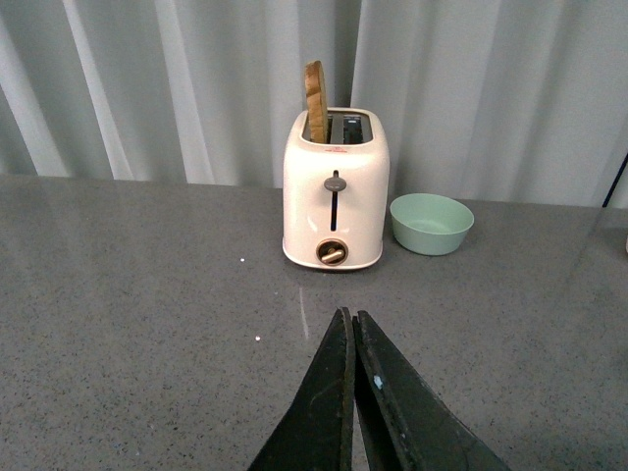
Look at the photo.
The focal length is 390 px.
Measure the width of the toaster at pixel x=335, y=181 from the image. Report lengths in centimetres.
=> 12.1cm
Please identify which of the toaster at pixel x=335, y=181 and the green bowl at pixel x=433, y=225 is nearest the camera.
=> The toaster
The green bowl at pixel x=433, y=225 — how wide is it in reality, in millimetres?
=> 115mm
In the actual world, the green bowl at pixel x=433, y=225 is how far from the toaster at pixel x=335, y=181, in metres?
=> 0.268m
